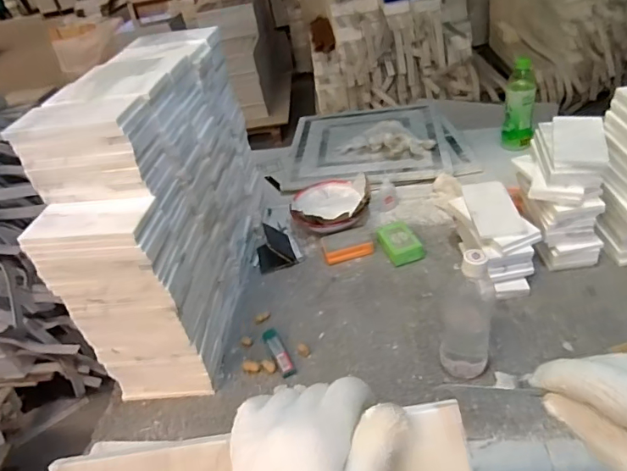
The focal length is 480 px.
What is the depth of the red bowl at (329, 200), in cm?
101.7
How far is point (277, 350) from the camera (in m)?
0.760
